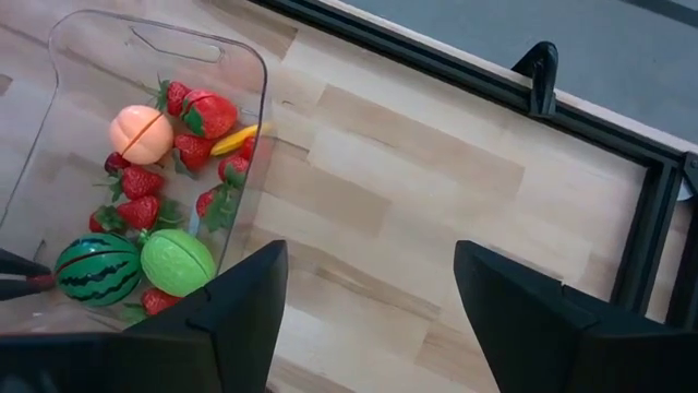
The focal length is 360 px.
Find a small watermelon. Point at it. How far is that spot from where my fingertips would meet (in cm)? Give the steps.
Where the fingertips would meet: pixel (382, 256), depth ≈ 10.9 cm
Small watermelon: pixel (98, 271), depth ≈ 27.8 cm
Ahead = object depth − fingertip depth = 27.8 − 10.9 = 16.9 cm
Right of the fingertips ≈ -20.7 cm
Down from the fingertips ≈ 4.1 cm
Straight-line distance = √(ahead² + right² + down²) = √(16.9² + (-20.7)² + 4.1²) = 27.0 cm
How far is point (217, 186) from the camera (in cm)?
32.9
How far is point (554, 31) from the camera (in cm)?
132.2
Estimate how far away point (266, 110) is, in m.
0.369
